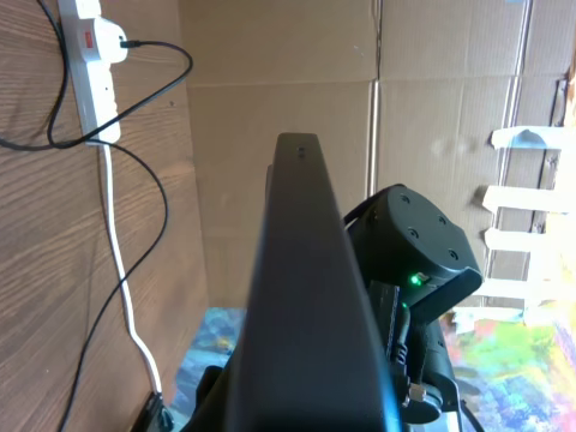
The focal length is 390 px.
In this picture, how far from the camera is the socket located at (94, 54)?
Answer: 17.8in
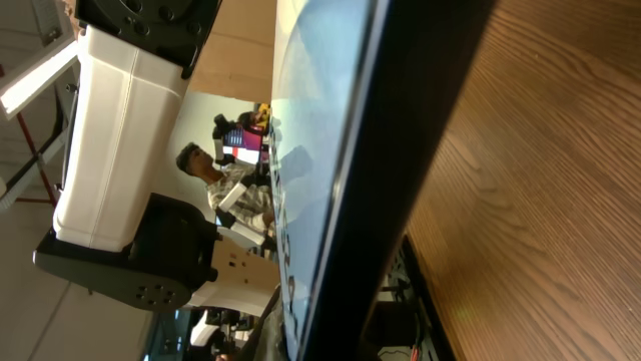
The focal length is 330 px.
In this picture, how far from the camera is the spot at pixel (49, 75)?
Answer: 98.0in
